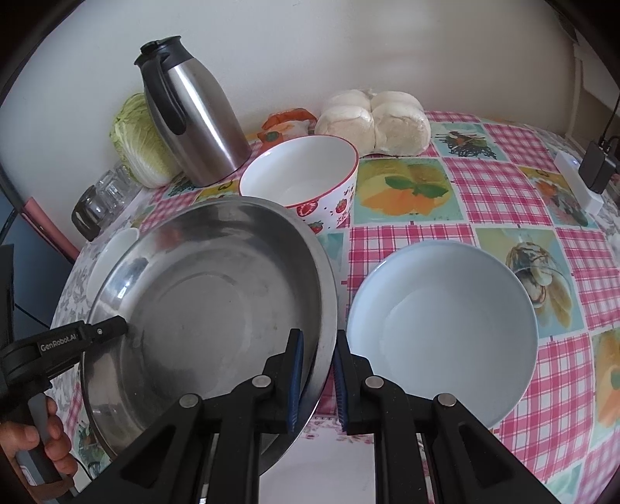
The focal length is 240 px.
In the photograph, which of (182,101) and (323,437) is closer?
(323,437)

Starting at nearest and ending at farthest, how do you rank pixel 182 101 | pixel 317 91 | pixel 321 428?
pixel 321 428
pixel 182 101
pixel 317 91

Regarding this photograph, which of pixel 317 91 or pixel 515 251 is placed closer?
pixel 515 251

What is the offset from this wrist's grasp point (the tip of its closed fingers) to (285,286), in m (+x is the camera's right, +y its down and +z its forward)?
(-0.021, -0.027, 0.037)

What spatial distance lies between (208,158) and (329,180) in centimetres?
21.1

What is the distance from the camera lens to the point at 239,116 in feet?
1.38

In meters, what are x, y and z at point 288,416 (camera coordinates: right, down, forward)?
(-0.008, 0.045, 0.066)

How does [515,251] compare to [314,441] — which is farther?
[515,251]

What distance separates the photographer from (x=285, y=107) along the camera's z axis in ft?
1.32

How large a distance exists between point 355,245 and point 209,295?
13.5 centimetres

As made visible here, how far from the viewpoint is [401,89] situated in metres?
0.34

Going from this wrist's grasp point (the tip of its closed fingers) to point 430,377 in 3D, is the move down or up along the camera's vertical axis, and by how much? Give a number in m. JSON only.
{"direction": "down", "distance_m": 0.027}

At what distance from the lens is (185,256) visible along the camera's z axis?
0.686 ft

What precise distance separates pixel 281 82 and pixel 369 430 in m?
0.52

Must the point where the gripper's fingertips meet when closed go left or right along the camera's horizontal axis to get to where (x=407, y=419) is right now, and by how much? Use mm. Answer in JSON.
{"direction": "right", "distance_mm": 26}

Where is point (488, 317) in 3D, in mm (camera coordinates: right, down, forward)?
(110, 28, 120)

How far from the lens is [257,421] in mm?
63

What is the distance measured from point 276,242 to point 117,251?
26.4 cm

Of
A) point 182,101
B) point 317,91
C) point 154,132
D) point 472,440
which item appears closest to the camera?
point 472,440

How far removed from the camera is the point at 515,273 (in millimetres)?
156

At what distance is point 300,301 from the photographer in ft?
0.50

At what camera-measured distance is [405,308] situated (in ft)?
0.47

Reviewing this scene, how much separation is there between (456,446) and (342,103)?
340 millimetres

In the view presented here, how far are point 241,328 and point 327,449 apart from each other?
0.342 feet

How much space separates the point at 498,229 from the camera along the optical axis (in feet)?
0.59

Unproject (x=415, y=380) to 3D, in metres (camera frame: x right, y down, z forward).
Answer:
(0.062, 0.065, 0.125)

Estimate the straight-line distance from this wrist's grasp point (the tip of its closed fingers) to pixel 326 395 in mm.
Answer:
55
